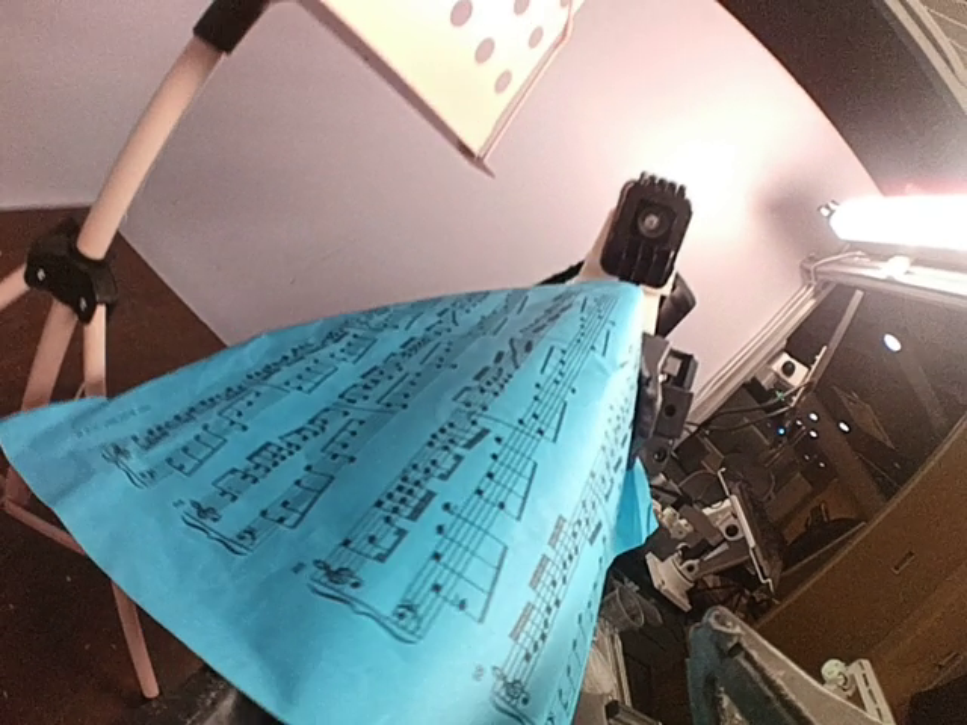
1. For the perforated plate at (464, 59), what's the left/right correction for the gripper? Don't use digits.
left: twenty-two millimetres
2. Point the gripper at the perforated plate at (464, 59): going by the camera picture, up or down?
up
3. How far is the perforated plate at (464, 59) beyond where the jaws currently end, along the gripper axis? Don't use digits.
two hundred forty-six millimetres
